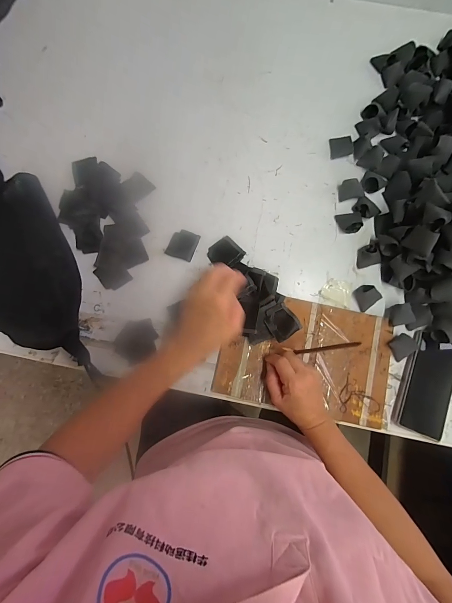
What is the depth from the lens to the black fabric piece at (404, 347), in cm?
45.9
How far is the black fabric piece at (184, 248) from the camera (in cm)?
50.1
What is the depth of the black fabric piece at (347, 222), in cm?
51.0
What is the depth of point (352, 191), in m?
0.501
